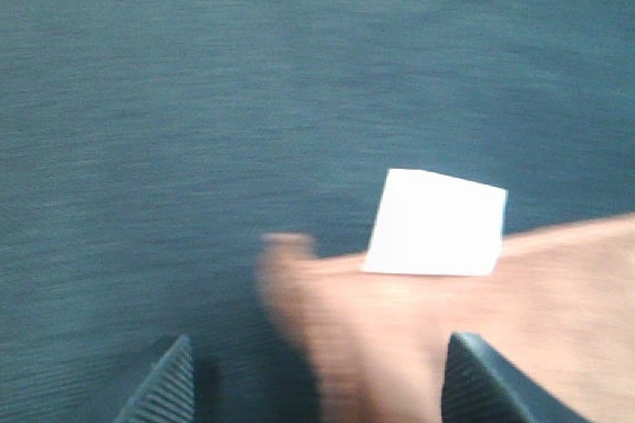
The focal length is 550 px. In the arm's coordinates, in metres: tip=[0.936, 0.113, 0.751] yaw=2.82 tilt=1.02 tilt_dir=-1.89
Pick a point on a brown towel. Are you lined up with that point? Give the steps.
Brown towel: at (579, 303)
Where the gripper would land if lowered straight down: (314, 414)
Gap right in the picture: about 0.077 m
Gap up in the picture: about 0.034 m
Picture right, in the arm's axes = (cos(yaw), sin(yaw)) = (cos(2.82), sin(2.82)) = (-0.949, 0.316)
Picture up, in the arm's axes = (-sin(yaw), cos(yaw)) = (-0.316, -0.949)
Move = gap right * picture right + gap up * picture up = 0.077 * (-0.949, 0.316) + 0.034 * (-0.316, -0.949) = (-0.084, -0.008) m
New position = tip + move = (0.936, 0.113) + (-0.084, -0.008) = (0.852, 0.105) m
Length of the move = sqrt((-0.084)^2 + (-0.008)^2) = 0.084 m
Lined up (within 0.02 m)? 0.084 >= 0.02, so no
